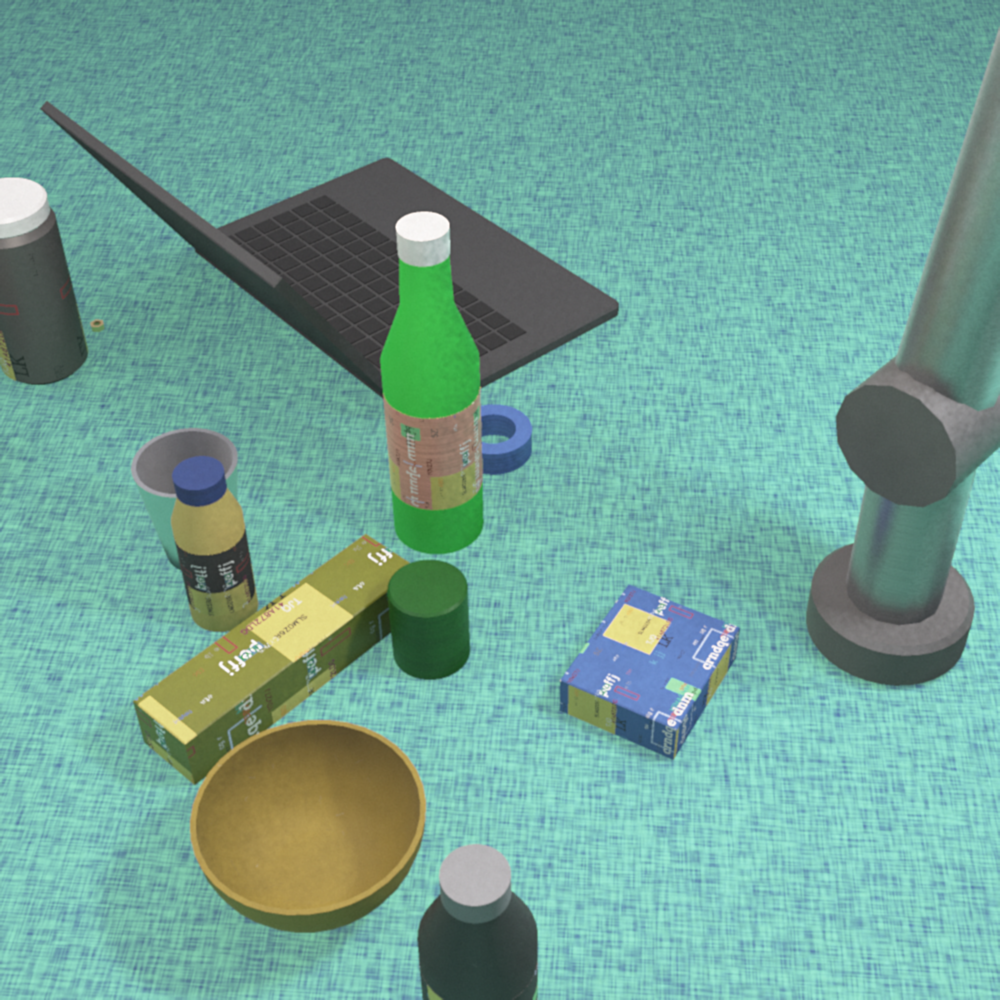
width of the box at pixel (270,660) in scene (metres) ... 0.059
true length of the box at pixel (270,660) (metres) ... 0.186
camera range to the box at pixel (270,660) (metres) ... 0.872
